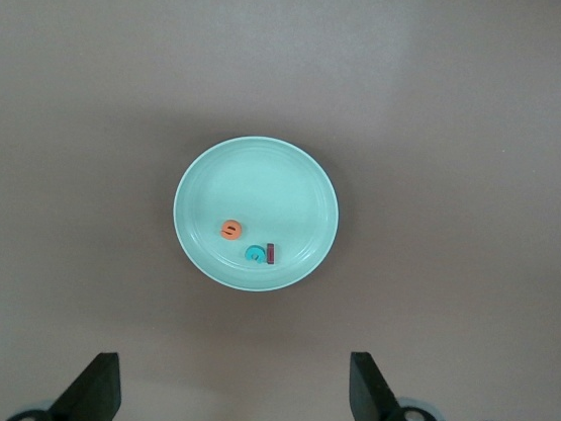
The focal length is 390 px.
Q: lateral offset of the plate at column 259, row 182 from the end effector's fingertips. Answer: right by 8 mm
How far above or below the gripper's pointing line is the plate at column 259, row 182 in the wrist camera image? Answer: up by 71 mm
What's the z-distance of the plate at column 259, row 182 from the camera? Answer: around 479 mm
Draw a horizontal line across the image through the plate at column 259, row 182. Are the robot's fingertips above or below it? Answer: below
